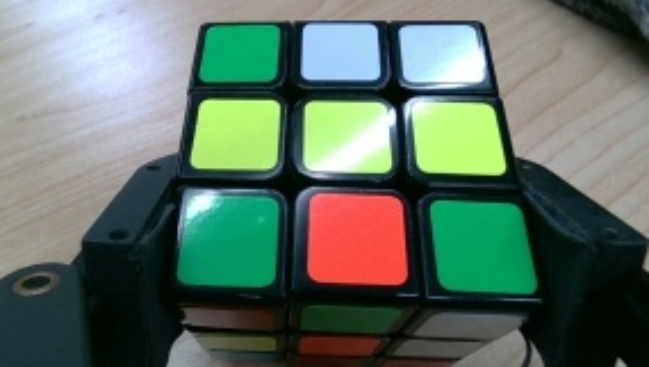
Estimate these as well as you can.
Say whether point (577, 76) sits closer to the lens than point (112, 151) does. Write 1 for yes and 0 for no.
0
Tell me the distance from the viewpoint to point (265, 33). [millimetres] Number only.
93
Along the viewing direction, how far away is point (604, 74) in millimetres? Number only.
198
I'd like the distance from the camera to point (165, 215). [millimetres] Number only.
76
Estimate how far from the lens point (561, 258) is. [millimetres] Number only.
71
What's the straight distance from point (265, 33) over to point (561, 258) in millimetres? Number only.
63
